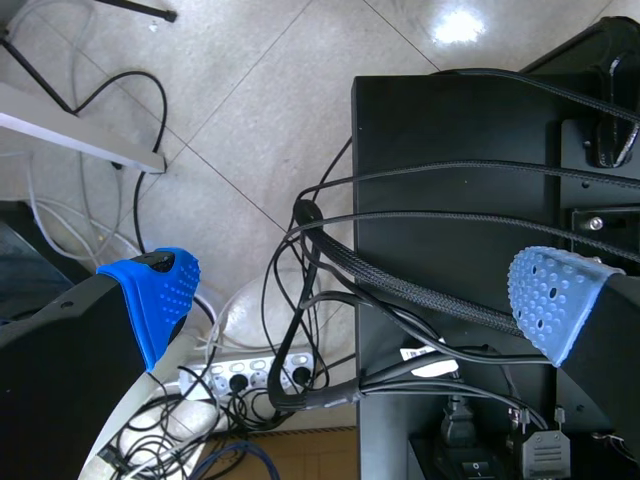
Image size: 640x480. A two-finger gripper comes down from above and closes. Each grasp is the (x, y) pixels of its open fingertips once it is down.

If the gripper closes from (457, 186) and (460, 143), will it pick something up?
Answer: Yes

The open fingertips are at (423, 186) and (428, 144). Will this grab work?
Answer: Yes

